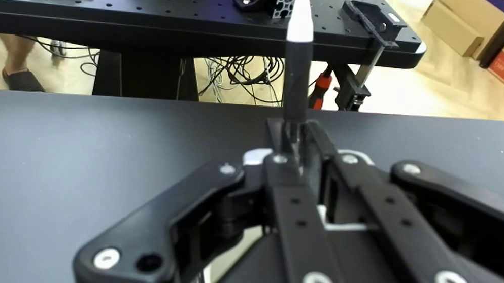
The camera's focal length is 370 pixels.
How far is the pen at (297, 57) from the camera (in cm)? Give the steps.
Real span ≈ 1.1 cm
Edges: (285, 57), (311, 58)
Apparent span = √((311 − 285)² + (58 − 57)²) = 26 px
Depth = focal length × real span / apparent span = 370 × 1.1 / 26 = 15.7 cm
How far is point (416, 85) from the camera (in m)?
1.94
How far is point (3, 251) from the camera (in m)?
0.25
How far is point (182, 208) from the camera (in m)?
0.10
